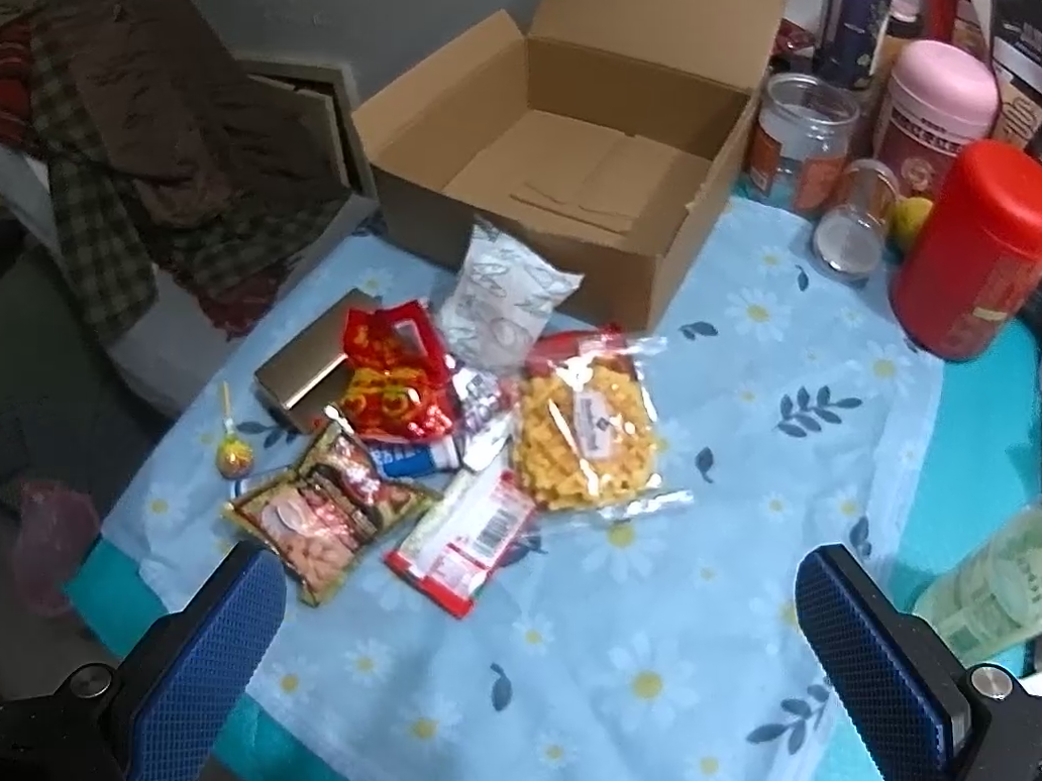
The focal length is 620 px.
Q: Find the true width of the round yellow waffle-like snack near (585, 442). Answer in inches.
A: 3.1 in
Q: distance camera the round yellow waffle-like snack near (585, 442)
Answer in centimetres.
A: 34.4 cm
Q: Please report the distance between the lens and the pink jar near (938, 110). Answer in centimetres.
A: 40.5 cm
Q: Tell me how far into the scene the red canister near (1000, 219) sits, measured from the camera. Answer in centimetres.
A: 31.0 cm
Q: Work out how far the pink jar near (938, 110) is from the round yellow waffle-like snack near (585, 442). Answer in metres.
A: 0.397 m
